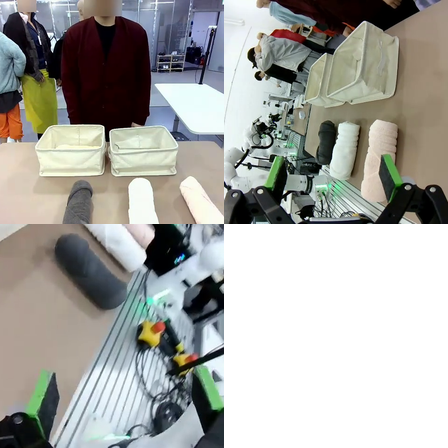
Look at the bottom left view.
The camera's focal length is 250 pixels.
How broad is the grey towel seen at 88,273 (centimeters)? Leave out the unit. 8.3
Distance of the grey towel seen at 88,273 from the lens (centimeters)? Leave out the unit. 54.6
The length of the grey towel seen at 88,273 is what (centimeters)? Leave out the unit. 21.2
